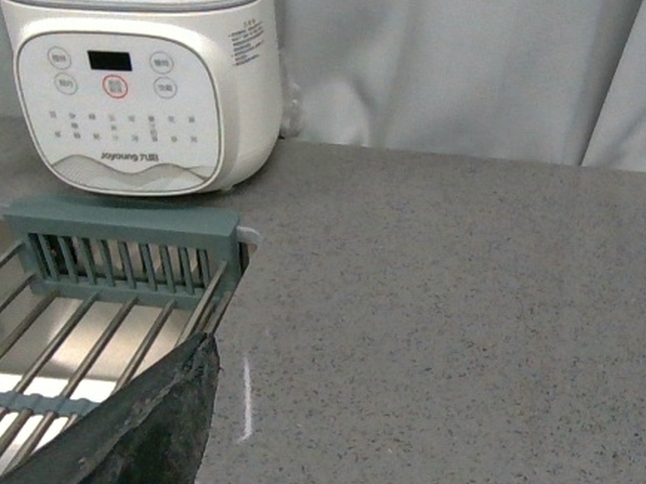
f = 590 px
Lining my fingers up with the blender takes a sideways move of 20.6 centimeters to the left.
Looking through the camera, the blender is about 43.6 centimeters away.
